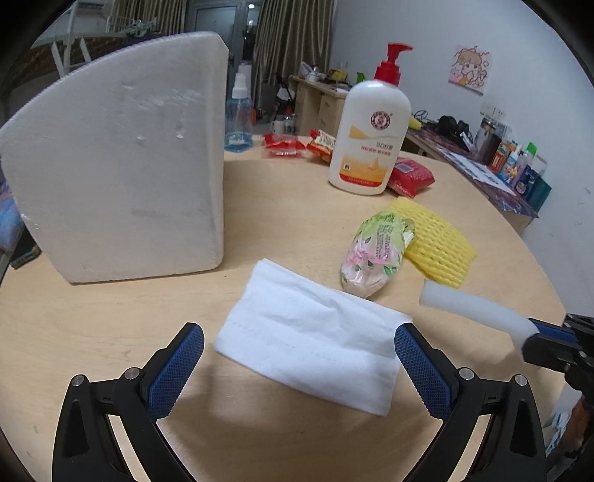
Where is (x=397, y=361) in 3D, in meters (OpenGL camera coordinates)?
(0.069, -0.072, -0.138)

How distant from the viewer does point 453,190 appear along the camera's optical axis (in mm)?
376

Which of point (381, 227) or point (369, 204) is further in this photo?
point (369, 204)

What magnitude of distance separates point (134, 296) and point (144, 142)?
0.387ft

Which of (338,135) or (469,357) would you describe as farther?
(338,135)

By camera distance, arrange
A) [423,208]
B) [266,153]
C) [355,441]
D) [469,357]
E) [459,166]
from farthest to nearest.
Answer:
[459,166], [266,153], [423,208], [469,357], [355,441]

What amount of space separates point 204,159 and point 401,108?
0.710ft

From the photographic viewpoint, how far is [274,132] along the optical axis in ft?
7.651

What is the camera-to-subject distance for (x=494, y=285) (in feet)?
0.684

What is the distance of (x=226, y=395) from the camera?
113 mm

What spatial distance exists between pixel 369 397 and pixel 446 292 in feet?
0.263

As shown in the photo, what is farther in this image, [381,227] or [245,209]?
[245,209]

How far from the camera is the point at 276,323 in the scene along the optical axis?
14.2 centimetres

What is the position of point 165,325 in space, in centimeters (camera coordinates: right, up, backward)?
(-9.2, -4.7, -13.5)

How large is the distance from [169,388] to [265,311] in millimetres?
86

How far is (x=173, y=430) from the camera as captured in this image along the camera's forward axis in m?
0.090

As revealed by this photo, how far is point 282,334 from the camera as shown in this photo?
14.0 cm

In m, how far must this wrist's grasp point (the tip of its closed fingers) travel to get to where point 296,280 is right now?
0.040

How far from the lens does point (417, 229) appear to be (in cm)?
20.1

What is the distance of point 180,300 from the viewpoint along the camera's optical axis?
15.0cm

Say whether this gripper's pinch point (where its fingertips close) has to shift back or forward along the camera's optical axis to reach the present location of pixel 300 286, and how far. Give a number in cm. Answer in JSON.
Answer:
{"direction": "forward", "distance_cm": 3.0}

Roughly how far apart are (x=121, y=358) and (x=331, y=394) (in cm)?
14.2

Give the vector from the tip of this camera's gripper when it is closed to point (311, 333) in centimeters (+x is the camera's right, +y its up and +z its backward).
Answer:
(0.9, -1.3, -1.0)

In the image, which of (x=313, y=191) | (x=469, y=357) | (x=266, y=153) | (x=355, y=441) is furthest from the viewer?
(x=266, y=153)

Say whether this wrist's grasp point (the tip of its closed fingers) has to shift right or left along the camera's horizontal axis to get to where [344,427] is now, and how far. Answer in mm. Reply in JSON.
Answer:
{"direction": "right", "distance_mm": 28}

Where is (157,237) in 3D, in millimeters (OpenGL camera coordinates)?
(-93, 14, -129)

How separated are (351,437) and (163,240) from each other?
173mm
